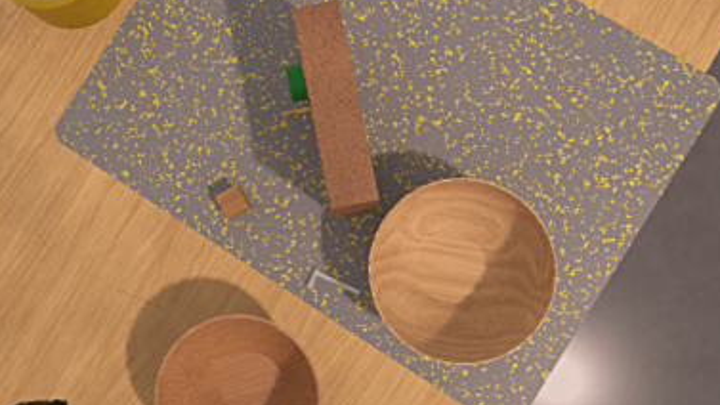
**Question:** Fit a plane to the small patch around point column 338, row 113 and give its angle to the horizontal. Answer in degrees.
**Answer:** 0 deg

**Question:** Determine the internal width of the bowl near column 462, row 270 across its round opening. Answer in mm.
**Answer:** 122 millimeters

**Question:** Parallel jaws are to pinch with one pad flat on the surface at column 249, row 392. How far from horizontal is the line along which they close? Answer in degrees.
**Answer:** 90 deg

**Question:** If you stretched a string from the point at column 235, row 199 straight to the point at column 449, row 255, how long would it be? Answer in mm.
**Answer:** 166 millimeters

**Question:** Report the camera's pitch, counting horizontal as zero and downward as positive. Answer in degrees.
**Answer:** 86 deg

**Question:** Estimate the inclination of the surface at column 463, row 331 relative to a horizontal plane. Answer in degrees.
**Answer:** 49 deg

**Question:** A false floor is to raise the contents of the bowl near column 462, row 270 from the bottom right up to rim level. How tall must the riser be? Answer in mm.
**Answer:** 59 millimeters

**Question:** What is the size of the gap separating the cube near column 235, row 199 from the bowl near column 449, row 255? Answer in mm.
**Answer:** 102 millimeters

